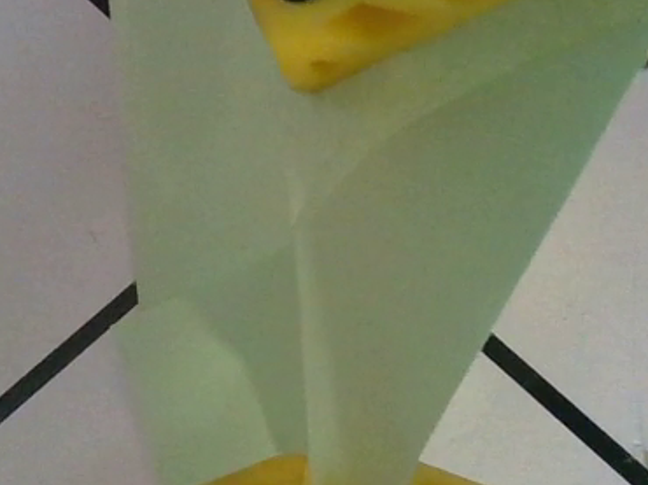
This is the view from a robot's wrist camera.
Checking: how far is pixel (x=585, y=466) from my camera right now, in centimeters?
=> 11.5 centimeters or so.
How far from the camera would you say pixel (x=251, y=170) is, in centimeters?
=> 13.7 centimeters from the camera.
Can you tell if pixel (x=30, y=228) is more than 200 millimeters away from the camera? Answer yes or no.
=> No
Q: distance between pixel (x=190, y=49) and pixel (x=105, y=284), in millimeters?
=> About 55 millimeters, straight-line.
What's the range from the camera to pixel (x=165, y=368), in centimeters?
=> Around 12.3 centimeters.
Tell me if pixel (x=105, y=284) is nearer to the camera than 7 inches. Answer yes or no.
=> Yes
